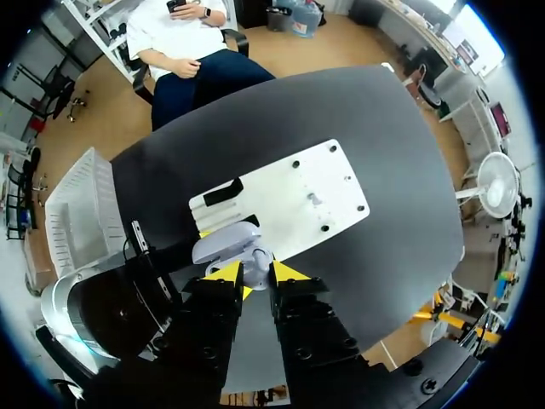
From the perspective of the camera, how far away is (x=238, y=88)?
2.062ft

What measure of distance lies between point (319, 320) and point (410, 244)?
0.386m

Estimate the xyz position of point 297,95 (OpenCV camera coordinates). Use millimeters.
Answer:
(74, -218, 333)

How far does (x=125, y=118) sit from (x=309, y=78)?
1668 millimetres

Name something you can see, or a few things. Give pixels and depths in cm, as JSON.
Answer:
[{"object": "small pale earbud", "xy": [255, 262], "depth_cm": 10.4}]

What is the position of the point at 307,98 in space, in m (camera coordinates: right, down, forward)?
(0.095, -0.213, 0.332)

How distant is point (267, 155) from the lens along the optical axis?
0.318m

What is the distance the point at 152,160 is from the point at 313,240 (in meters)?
0.351

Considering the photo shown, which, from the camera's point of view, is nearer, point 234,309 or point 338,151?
point 234,309

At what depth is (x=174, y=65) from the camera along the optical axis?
0.543 m

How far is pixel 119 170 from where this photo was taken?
12.58 inches

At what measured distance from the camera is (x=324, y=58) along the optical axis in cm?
121.2

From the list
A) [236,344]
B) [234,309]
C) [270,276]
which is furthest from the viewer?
[236,344]

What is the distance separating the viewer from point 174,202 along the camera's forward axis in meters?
0.310

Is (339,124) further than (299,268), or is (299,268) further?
(339,124)

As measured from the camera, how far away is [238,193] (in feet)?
0.932

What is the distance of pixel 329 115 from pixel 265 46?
154.1 centimetres

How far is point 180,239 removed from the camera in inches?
11.86
